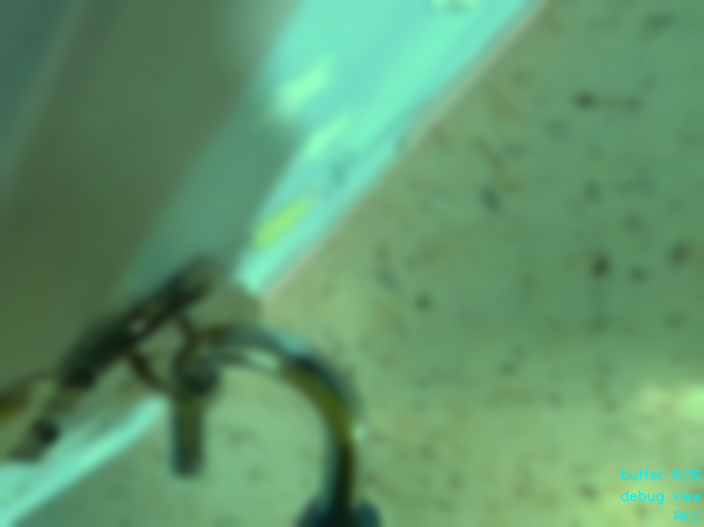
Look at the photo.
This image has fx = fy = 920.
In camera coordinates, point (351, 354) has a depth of 13.6 cm.
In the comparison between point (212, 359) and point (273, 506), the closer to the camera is point (212, 359).
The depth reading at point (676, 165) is 9.9 cm.
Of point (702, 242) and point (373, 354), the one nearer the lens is point (702, 242).
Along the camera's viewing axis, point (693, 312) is 10.4 cm out.
